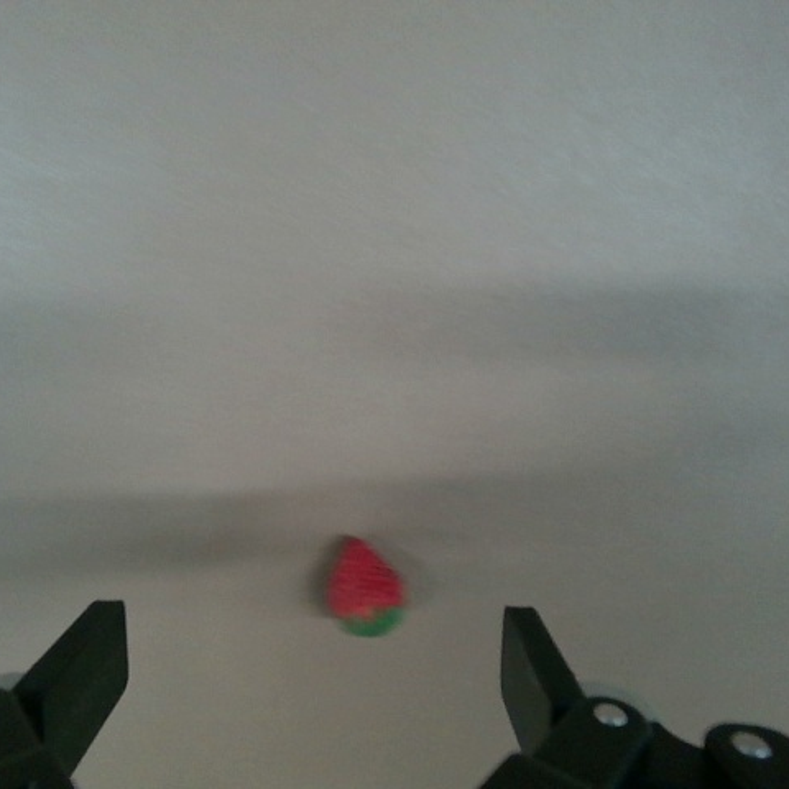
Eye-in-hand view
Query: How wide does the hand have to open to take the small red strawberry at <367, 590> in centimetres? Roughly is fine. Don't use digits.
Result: three centimetres
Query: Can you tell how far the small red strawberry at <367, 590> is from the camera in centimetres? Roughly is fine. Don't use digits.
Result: twenty-five centimetres
